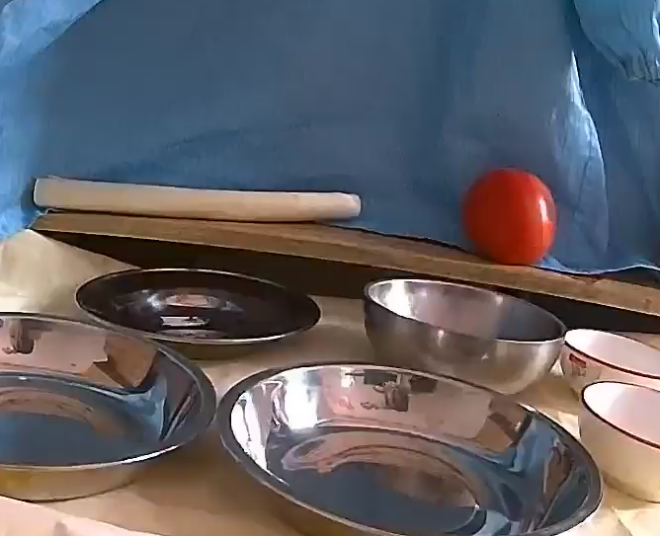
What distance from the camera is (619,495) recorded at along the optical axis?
1.121ft

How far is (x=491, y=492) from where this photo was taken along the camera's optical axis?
0.31m

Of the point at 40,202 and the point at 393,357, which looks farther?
the point at 40,202

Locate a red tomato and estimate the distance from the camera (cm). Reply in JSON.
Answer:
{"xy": [509, 215], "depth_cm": 51.8}

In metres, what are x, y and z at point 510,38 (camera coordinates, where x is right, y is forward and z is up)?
(0.140, 0.531, 0.176)

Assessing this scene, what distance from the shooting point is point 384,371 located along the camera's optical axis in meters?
0.36

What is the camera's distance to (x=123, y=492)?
0.866 ft

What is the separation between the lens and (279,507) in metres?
0.26

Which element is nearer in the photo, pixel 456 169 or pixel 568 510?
pixel 568 510

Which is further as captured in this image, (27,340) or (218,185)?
(218,185)

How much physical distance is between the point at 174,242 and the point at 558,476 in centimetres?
33.7

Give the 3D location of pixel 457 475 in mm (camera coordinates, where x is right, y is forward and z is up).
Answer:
(60, 325, -92)

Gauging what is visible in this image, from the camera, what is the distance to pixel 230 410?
0.30 meters

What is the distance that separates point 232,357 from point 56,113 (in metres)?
0.23

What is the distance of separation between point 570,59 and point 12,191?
1.390ft

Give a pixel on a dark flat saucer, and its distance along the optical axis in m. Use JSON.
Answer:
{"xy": [198, 311], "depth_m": 0.523}

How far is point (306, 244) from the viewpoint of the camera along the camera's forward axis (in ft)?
1.70

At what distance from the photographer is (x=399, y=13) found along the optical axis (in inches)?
21.97

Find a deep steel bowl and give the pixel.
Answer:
[462,334]

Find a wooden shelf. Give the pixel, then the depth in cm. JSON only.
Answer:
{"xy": [373, 250], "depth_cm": 51.7}

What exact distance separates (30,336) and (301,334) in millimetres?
203

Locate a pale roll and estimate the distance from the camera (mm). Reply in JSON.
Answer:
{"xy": [196, 200], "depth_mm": 526}
